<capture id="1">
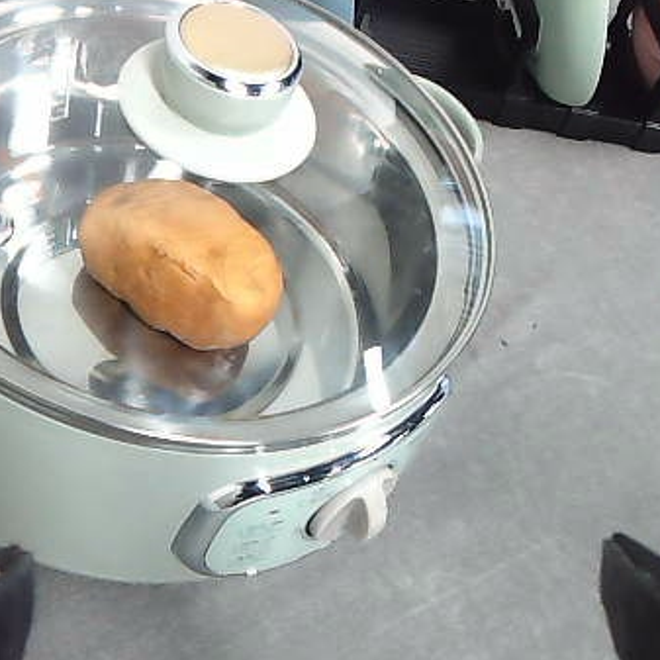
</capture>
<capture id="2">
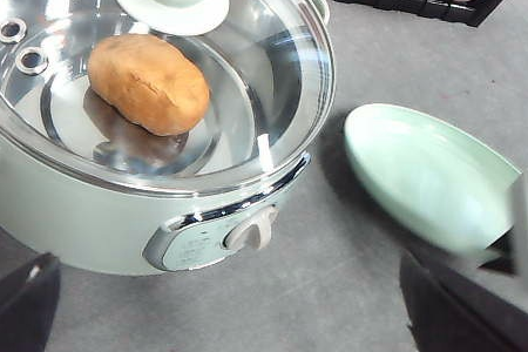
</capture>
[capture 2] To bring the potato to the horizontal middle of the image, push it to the right.
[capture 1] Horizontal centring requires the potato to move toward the right.
